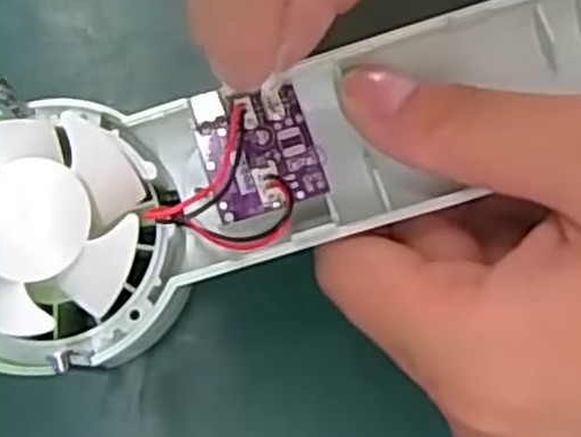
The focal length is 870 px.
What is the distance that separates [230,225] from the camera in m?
0.196

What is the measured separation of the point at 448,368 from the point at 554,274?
0.086 feet

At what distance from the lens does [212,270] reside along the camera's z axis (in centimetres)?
19.3

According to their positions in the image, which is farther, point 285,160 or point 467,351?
point 285,160

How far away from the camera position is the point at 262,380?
22.5 centimetres

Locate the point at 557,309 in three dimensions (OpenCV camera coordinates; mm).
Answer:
(47, 16, 165)

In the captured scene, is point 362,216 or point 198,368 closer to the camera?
point 362,216

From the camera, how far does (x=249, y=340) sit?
0.741 feet

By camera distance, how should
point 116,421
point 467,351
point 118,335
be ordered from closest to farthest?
1. point 467,351
2. point 118,335
3. point 116,421

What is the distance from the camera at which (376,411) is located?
0.228 m

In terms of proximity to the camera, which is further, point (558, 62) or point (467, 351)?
point (558, 62)

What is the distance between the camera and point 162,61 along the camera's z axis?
237mm

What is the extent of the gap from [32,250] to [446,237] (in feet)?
0.301

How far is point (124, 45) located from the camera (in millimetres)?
236

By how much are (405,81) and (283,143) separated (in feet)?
0.101

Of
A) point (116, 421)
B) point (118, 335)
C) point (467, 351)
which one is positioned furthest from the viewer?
point (116, 421)

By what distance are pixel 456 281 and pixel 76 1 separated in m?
0.132

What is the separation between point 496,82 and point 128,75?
0.316 feet

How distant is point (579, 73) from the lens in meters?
0.211

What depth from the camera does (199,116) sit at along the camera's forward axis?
0.198 m

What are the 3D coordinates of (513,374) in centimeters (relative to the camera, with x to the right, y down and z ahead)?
(3.9, 2.7, 16.5)

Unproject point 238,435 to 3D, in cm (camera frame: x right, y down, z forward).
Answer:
(-1.3, 5.3, 22.2)
